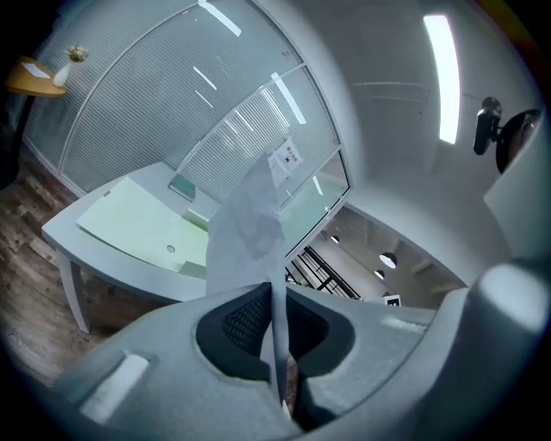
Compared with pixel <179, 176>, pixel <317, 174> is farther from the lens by 0.9 m.
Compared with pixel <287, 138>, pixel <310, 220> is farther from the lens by 0.9 m.
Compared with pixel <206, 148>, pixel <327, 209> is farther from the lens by 1.3 m.
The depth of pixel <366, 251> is 5.1 m.
